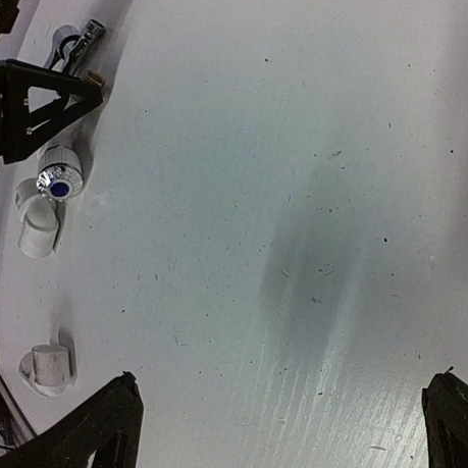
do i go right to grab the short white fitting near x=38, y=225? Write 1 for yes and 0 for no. 0
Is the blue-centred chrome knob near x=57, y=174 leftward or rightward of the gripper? left
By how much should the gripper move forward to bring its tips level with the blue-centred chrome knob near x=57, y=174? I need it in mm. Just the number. 163
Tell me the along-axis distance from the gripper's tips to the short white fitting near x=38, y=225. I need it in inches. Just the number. 6.2
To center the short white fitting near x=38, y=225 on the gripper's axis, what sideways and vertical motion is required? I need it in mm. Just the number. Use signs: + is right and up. -206, -23
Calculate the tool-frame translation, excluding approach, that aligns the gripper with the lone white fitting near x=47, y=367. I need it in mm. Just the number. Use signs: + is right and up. -193, -118
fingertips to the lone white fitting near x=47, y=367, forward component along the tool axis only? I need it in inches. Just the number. 3.5
